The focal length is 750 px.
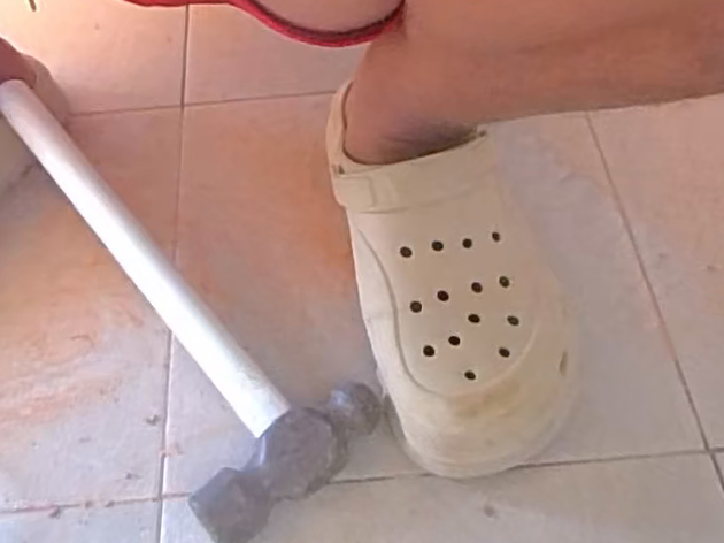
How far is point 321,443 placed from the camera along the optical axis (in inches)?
15.01

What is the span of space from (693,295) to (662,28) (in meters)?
0.30

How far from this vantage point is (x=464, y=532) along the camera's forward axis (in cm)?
38.9

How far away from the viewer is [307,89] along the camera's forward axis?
1.886ft

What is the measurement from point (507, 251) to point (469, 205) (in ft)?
0.11

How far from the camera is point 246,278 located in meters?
0.48

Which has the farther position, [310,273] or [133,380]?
[310,273]

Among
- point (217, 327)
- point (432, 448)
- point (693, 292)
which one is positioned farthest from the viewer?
point (693, 292)

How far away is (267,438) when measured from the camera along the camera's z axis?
0.39 metres

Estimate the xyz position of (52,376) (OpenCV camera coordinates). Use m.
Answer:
(-0.182, 0.062, 0.438)

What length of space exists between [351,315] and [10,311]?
0.21m

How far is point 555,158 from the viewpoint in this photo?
529 millimetres

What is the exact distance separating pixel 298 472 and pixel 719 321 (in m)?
0.26

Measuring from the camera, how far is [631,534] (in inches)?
15.19

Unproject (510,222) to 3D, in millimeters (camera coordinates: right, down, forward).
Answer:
(83, -27, 424)

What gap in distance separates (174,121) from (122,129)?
39 millimetres

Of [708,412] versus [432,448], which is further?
[708,412]

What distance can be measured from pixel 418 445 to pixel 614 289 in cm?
17.1

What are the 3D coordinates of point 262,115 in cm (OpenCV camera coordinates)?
(-7.4, -11.6, 55.5)

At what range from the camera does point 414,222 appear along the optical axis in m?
0.41

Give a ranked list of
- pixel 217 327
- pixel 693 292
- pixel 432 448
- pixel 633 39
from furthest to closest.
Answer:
pixel 693 292 → pixel 217 327 → pixel 432 448 → pixel 633 39

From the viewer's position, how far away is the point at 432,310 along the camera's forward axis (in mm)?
399
